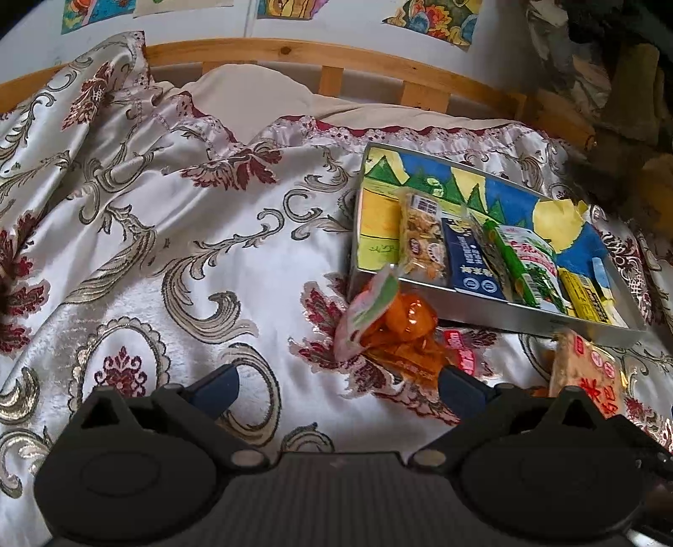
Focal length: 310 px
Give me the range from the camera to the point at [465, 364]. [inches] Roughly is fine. 8 inches
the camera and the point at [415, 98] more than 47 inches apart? No
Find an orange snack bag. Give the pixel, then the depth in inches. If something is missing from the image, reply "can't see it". [399, 332], 8 inches
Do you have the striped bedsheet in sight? No
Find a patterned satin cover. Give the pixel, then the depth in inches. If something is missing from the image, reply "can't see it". [168, 253], 8 inches
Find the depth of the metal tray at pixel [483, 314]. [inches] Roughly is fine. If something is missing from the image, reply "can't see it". 9 inches
